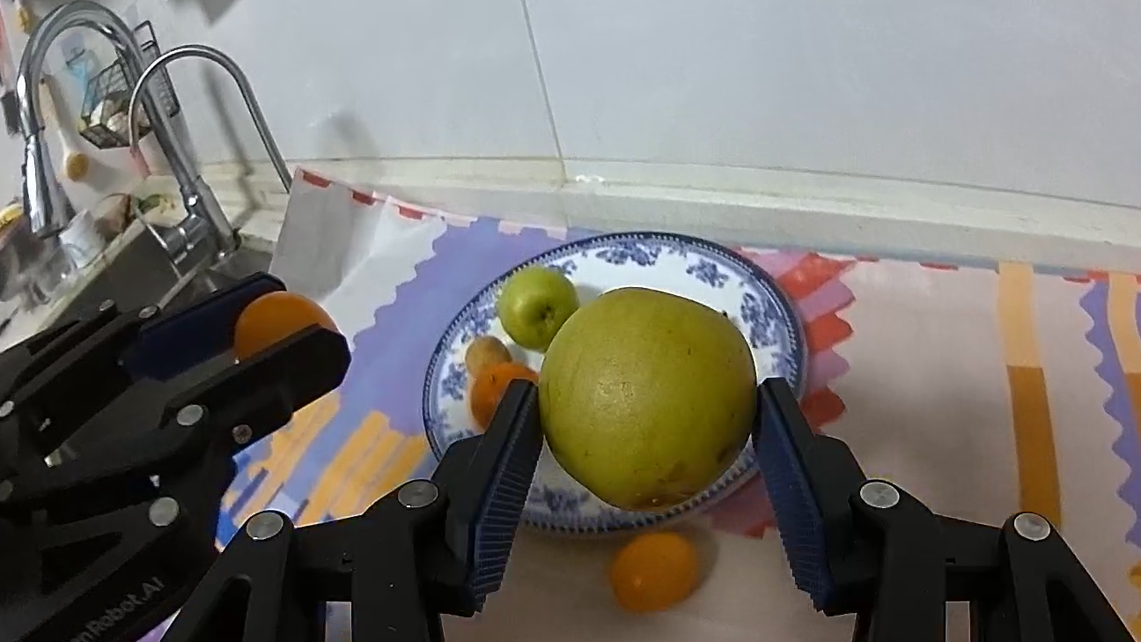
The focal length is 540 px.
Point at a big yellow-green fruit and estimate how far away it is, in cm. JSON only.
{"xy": [646, 375], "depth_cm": 10.3}
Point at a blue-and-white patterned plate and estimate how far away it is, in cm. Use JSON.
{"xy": [705, 271], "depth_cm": 34.7}
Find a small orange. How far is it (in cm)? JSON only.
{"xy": [656, 570], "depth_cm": 18.4}
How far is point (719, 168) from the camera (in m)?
0.355
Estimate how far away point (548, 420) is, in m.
0.110
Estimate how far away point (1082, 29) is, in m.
0.209
